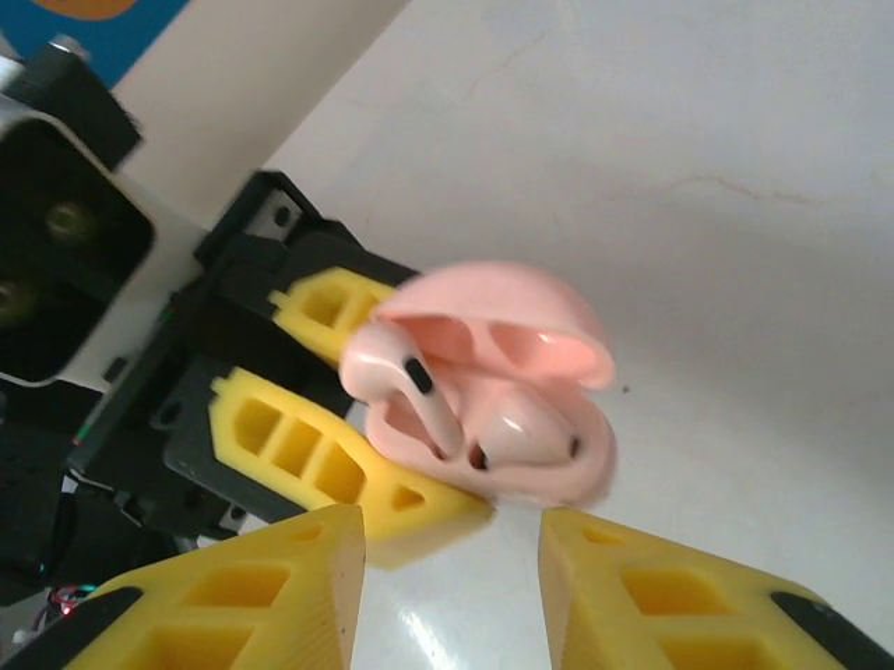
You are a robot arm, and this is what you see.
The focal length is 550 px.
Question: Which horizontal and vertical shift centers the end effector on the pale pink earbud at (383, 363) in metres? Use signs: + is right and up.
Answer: -0.01, 0.02

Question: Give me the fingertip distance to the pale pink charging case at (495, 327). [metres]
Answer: 0.04

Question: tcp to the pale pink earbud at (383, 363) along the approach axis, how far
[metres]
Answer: 0.02

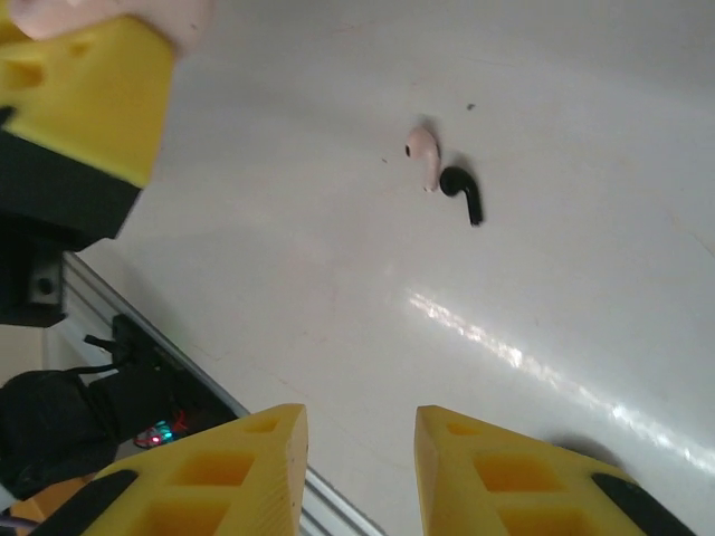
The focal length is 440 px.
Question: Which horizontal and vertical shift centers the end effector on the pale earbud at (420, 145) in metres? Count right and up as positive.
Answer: 0.03, 0.03

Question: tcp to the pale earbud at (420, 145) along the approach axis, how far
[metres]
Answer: 0.16

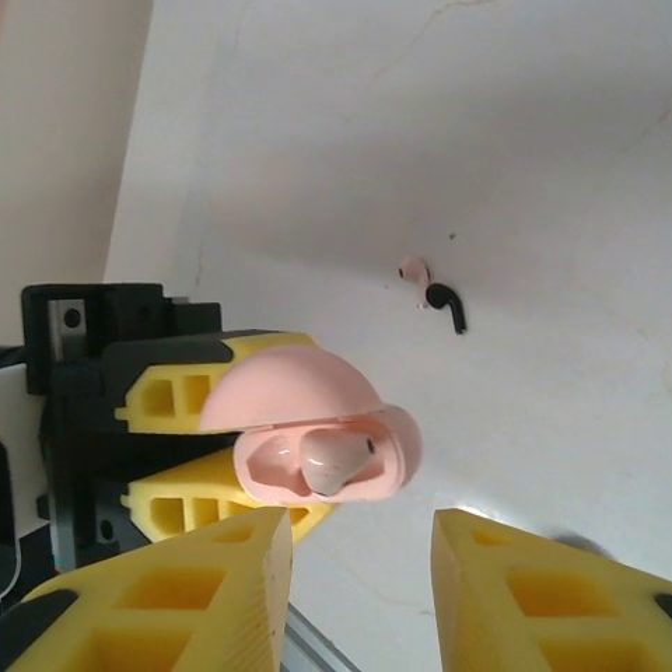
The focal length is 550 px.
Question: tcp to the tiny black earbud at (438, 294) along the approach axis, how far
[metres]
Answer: 0.22

